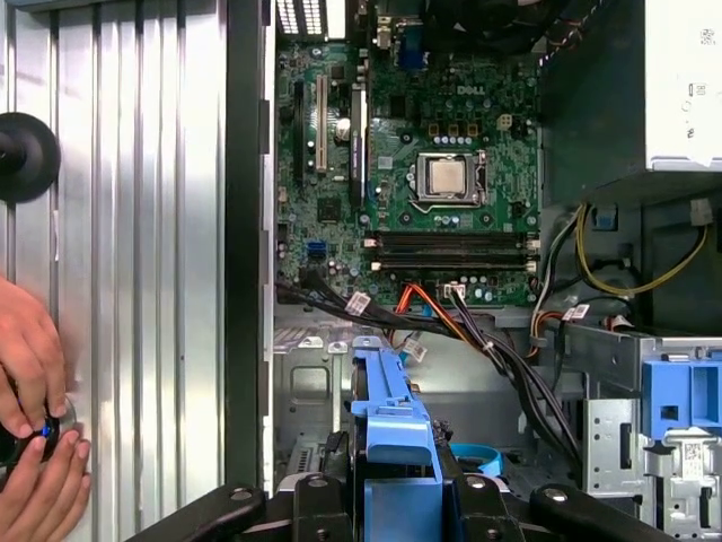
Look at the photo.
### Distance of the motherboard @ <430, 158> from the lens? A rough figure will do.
16in.

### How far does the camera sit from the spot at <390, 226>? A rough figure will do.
16in.

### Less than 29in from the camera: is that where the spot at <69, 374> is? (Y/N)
Y.

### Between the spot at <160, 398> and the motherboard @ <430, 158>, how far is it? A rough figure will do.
13in.

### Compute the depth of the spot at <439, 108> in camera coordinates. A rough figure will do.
16in.

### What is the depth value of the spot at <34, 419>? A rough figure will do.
15in.

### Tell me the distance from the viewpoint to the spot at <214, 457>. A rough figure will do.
17in.

